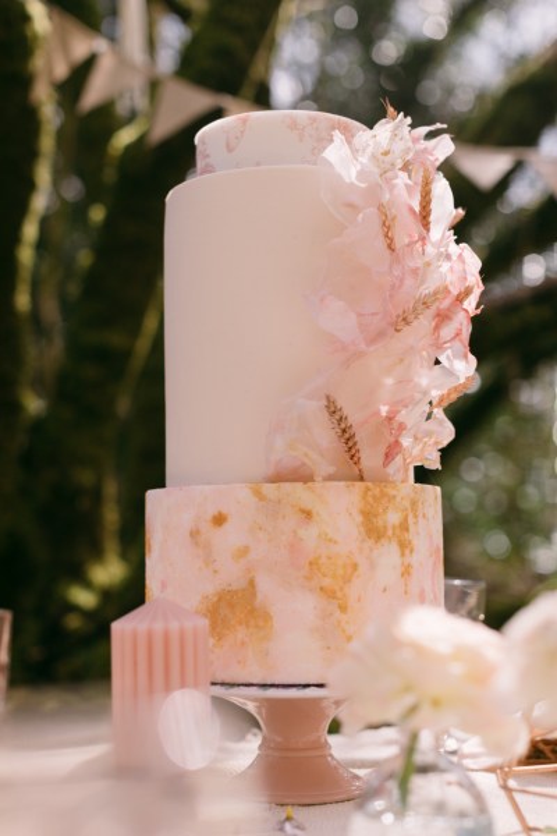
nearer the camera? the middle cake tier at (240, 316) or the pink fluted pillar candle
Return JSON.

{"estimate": "pink fluted pillar candle"}

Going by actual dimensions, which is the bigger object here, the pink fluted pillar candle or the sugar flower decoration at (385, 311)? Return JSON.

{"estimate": "sugar flower decoration"}

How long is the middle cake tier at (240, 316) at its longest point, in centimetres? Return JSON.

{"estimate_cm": 22.5}

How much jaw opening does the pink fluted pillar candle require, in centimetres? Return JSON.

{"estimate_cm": 6.0}

